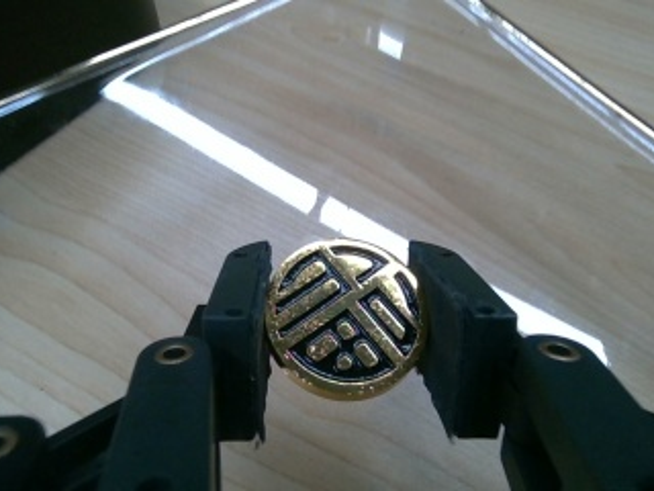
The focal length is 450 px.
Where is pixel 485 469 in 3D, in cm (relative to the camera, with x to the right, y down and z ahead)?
(4.8, 6.8, 13.7)

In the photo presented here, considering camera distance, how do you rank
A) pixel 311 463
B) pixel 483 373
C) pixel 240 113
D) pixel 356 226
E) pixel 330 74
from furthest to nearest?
1. pixel 330 74
2. pixel 240 113
3. pixel 356 226
4. pixel 311 463
5. pixel 483 373

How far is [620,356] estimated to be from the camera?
16.0cm

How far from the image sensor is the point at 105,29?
19.1cm

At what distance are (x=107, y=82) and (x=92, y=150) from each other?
40 millimetres

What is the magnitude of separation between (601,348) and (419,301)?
0.354 feet

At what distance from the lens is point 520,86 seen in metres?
0.237

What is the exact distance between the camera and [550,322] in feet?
0.542

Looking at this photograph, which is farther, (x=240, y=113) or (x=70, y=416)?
(x=240, y=113)

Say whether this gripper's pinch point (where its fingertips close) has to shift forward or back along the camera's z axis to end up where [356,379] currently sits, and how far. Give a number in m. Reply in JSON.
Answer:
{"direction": "back", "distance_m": 0.028}

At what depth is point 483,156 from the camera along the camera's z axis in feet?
0.681

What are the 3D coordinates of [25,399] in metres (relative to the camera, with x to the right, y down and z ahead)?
(-0.095, 0.049, 0.134)

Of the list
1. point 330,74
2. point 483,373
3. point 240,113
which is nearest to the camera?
point 483,373

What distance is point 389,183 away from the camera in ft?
0.637

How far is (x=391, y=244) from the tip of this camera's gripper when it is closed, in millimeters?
69

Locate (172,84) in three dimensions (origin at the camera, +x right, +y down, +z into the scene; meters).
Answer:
(-0.077, -0.080, 0.218)

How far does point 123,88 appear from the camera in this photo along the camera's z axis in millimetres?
213

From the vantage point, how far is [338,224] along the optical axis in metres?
0.180

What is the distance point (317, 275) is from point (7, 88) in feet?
0.515

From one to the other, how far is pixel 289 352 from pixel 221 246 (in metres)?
0.093

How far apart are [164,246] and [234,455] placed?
0.264ft

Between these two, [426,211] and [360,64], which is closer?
[426,211]

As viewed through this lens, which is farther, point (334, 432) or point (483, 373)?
point (334, 432)

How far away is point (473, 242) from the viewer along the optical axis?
7.13 inches

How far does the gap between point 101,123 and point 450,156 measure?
0.162 m

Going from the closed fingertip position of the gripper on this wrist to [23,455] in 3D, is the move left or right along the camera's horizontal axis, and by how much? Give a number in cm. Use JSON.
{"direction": "left", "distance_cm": 3.9}

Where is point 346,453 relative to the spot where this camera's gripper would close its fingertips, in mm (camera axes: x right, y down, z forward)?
(3, 57, 23)
